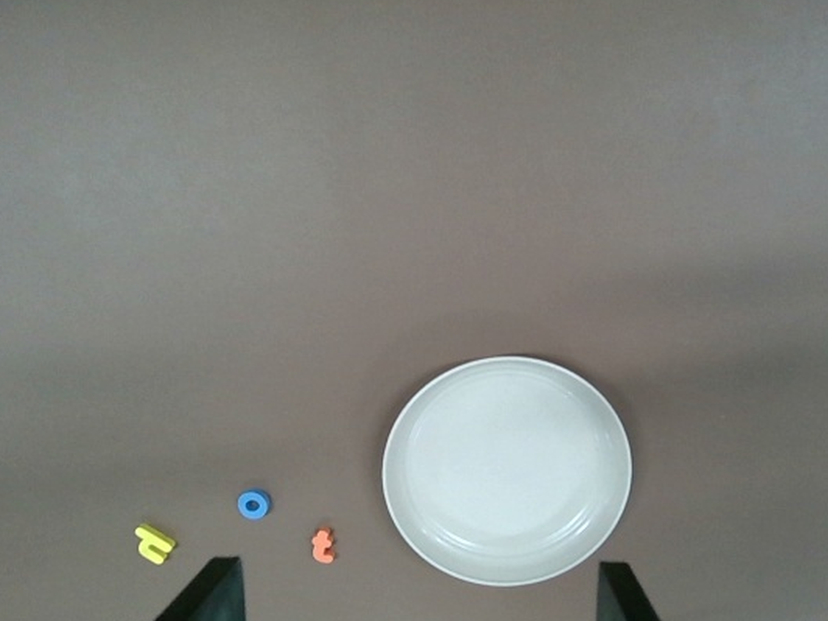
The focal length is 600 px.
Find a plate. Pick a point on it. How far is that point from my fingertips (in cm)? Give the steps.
Where the fingertips would meet: pixel (426, 575), depth ~ 16.4 cm
Plate: pixel (509, 455), depth ~ 49.6 cm
Ahead = object depth - fingertip depth = 49.6 - 16.4 = 33.2 cm
Right of the fingertips ~ 4.7 cm
Down from the fingertips ~ 2.2 cm
Straight-line distance = sqrt(ahead**2 + right**2 + down**2) = sqrt(33.2**2 + 4.7**2 + 2.2**2) = 33.6 cm
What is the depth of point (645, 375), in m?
0.484
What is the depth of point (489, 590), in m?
0.532
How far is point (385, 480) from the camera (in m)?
0.477
